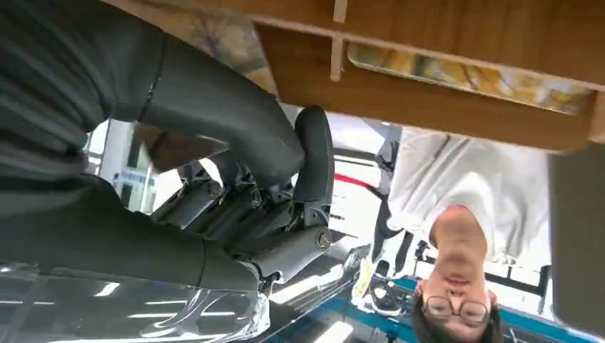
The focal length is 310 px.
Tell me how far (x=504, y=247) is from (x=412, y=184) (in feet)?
0.864

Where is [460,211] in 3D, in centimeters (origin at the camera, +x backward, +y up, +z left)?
(-77.6, -9.4, -39.9)

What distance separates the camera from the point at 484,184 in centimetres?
76.2

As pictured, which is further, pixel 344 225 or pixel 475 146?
pixel 344 225

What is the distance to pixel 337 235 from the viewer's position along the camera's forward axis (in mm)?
7476

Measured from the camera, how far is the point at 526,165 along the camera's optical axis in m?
0.729

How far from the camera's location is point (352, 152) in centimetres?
731.3

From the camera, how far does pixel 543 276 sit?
6.689m

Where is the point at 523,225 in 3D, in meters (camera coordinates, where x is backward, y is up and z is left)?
(-0.726, -0.123, -0.525)

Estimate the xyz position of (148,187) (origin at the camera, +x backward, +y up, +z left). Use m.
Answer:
(-3.114, -0.140, 1.560)

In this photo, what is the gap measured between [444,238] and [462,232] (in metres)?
0.043

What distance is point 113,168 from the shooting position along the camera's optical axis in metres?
3.442

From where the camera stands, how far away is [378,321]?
4465 mm

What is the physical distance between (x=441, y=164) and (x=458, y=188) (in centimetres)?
7.3

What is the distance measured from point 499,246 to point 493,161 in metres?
0.210

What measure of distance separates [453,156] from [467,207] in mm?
136

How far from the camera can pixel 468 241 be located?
728 millimetres

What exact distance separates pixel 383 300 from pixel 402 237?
1.695ft

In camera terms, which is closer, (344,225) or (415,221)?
(415,221)

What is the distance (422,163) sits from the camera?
2.714 ft
